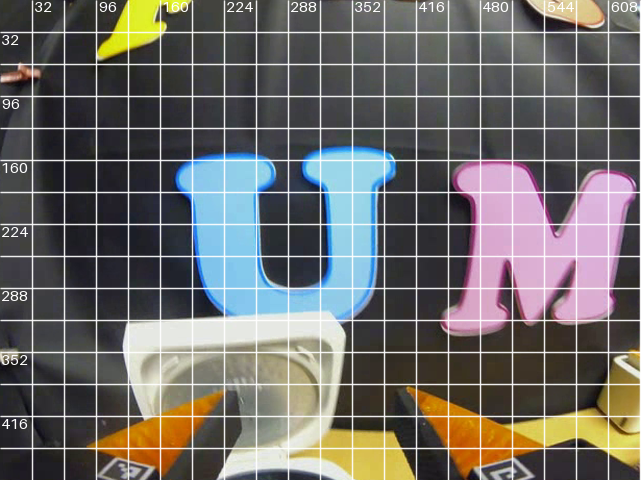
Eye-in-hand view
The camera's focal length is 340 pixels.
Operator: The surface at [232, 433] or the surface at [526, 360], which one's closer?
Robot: Going with the surface at [232, 433].
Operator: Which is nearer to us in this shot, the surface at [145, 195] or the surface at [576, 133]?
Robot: Should be the surface at [576, 133].
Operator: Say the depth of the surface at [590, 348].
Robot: About 43.4 centimeters.
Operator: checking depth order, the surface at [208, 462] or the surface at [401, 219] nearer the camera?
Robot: The nearer one is the surface at [208, 462].
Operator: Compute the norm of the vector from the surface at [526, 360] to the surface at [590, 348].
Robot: Roughly 14.8 centimeters.
